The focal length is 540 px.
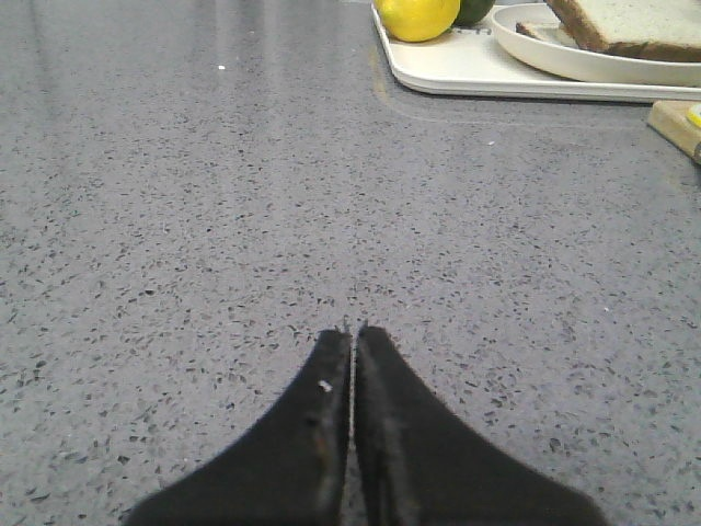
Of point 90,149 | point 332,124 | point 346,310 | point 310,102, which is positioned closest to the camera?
point 346,310

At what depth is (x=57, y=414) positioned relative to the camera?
6.04 inches

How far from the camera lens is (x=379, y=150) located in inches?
12.22

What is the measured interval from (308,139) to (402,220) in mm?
99

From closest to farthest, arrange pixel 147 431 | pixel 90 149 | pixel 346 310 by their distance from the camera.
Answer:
1. pixel 147 431
2. pixel 346 310
3. pixel 90 149

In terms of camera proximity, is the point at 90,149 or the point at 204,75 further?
the point at 204,75

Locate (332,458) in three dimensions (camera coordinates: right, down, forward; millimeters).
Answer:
(-3, 30, 73)

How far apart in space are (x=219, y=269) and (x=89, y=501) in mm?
95

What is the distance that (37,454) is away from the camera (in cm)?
14.3

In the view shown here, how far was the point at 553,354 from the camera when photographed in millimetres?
183

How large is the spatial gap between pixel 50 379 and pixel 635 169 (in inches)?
11.88

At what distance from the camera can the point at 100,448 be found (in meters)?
0.146

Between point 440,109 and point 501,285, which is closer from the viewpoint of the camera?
point 501,285

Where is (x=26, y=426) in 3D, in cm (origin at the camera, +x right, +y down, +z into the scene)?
(-9.0, 5.2, 15.0)

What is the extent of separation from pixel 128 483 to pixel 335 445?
0.087 m

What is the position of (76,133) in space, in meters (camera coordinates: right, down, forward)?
(-0.157, -0.060, 0.308)

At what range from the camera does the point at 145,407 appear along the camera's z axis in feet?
0.515

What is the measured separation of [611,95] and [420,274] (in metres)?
0.266

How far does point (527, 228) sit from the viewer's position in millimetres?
249

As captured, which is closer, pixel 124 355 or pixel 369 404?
pixel 369 404

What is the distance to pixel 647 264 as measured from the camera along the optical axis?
0.755 ft

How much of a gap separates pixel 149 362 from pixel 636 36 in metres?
0.400

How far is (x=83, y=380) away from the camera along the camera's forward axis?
164 millimetres
